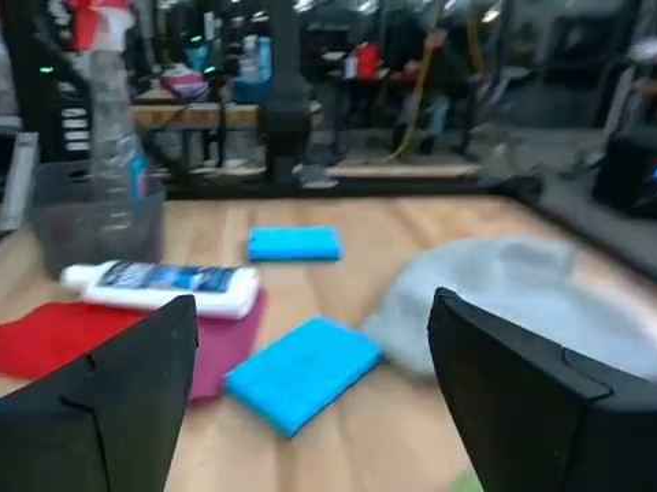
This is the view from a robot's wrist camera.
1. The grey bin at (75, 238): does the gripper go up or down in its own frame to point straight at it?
Down.
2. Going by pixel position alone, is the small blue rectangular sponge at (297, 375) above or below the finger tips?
Below.
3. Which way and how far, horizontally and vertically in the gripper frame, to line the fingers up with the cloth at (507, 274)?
Right: 21.8 centimetres; down: 12.8 centimetres.
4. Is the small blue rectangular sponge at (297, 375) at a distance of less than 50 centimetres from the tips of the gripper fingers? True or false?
True.
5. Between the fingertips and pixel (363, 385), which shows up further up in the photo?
The fingertips.
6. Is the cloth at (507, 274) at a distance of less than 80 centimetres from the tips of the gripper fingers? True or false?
True.
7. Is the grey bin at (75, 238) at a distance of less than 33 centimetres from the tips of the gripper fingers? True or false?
False.
